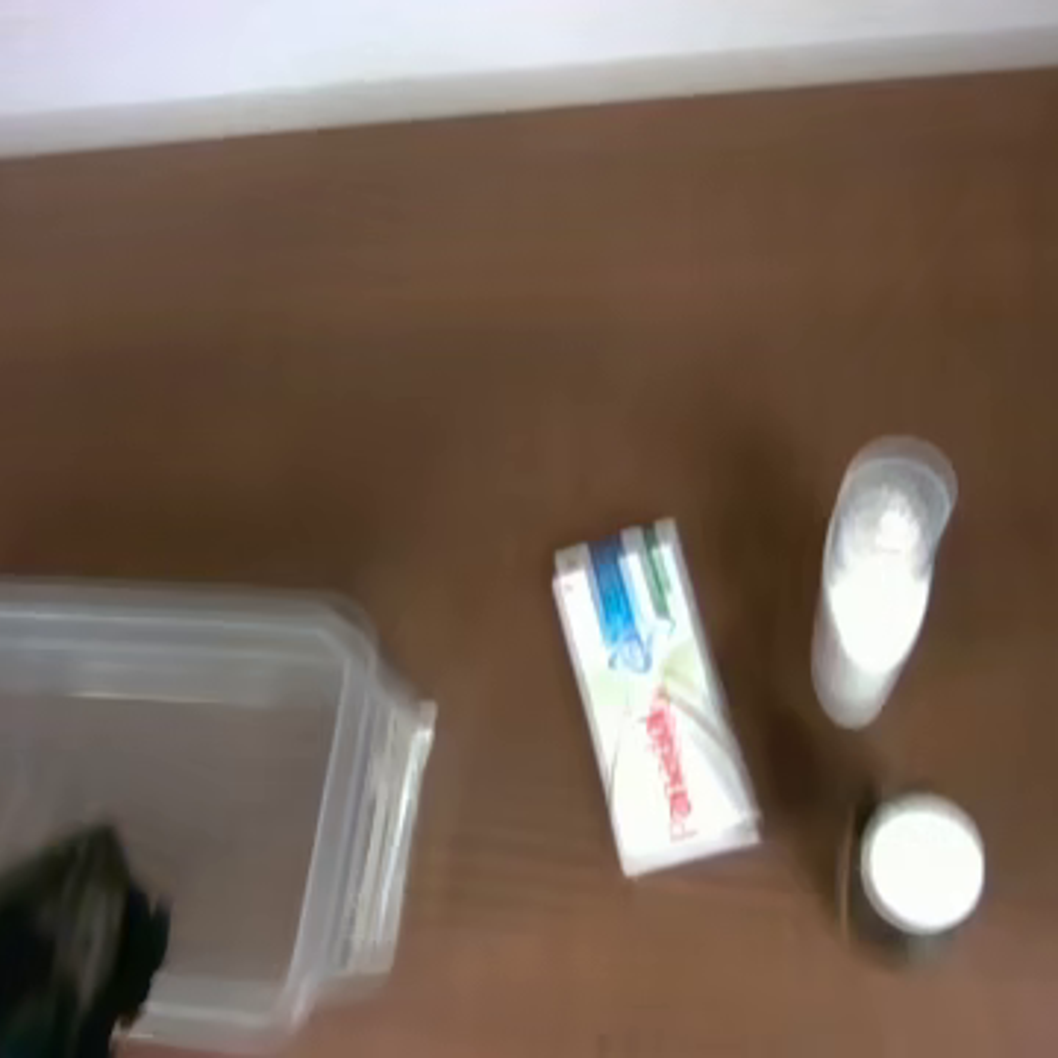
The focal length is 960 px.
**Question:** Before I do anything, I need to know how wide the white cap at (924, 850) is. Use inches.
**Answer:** approx. 1.2 inches

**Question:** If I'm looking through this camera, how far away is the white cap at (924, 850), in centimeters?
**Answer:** approx. 24.9 centimeters

